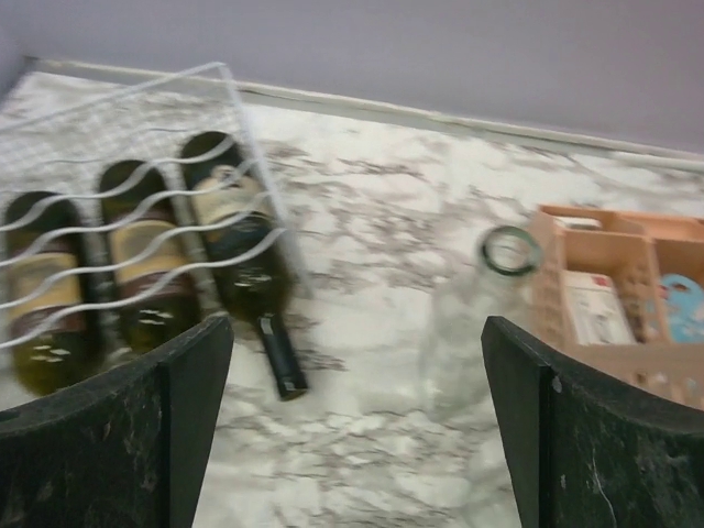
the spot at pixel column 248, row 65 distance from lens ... 65 cm
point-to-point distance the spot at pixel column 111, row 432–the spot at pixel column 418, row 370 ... 40 cm
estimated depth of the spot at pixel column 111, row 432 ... 8 cm
